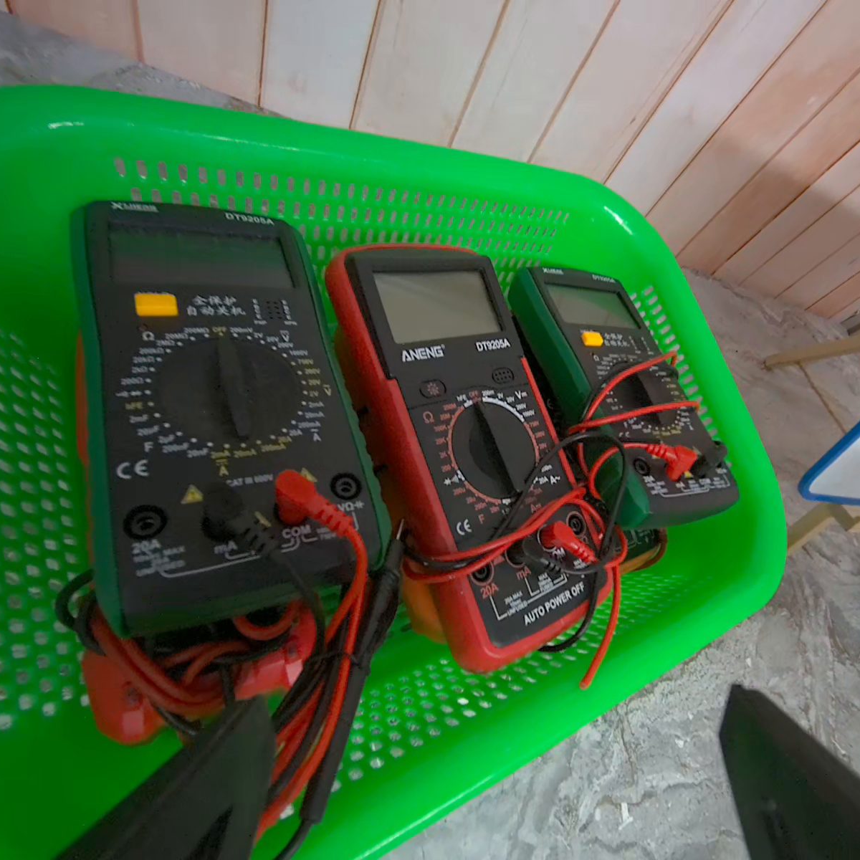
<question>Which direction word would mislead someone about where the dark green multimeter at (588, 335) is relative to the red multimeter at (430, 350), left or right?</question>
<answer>left</answer>
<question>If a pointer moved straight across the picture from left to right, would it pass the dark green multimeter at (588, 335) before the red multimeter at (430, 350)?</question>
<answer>no</answer>
